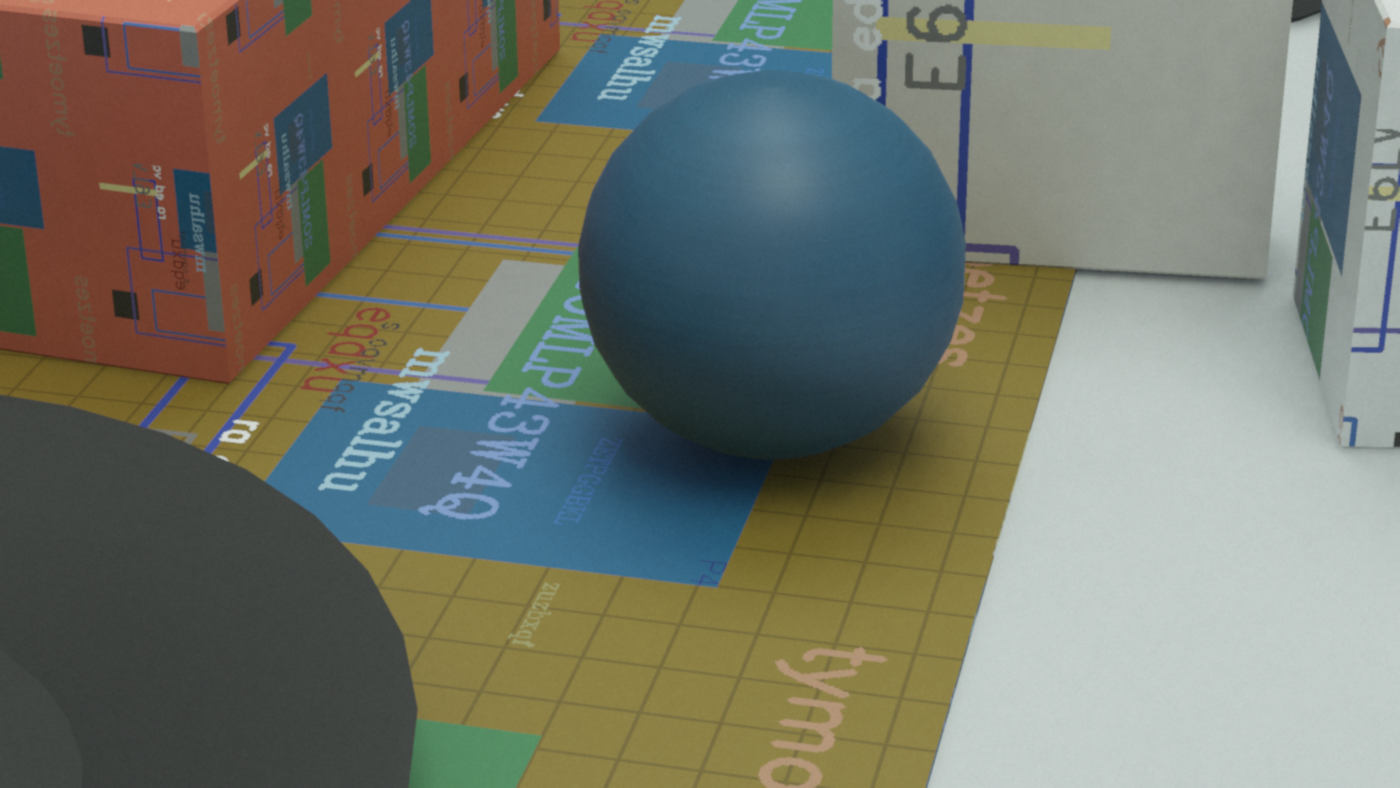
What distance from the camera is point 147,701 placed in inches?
16.70

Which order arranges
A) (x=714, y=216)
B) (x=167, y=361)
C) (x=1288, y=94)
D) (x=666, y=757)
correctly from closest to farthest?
(x=666, y=757) < (x=714, y=216) < (x=167, y=361) < (x=1288, y=94)

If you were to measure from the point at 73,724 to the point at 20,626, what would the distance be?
0.091 ft

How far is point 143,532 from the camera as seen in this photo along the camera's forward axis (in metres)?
0.458

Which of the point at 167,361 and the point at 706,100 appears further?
the point at 167,361

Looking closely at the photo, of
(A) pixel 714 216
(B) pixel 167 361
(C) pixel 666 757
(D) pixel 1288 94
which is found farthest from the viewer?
(D) pixel 1288 94

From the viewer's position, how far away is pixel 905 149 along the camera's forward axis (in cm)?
47.8

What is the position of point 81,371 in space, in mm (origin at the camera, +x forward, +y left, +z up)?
(535, 115, 4)

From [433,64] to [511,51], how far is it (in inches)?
1.81

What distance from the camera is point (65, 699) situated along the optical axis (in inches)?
16.97

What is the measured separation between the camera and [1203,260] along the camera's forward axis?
1.853ft

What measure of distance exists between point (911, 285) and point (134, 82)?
0.143 m

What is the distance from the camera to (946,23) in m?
0.549

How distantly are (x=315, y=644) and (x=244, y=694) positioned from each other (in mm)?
13

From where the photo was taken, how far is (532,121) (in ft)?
2.097

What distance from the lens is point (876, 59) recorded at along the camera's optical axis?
555 mm

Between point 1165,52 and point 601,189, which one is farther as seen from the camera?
point 1165,52

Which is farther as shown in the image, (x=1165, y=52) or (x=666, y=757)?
(x=1165, y=52)

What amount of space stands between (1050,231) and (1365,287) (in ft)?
0.288

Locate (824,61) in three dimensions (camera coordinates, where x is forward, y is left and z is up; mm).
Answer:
(670, -29, 77)

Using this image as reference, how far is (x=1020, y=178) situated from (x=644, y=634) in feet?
0.500

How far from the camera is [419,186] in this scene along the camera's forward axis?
23.77 inches

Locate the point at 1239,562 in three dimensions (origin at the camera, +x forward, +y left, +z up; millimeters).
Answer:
(475, -89, -28)
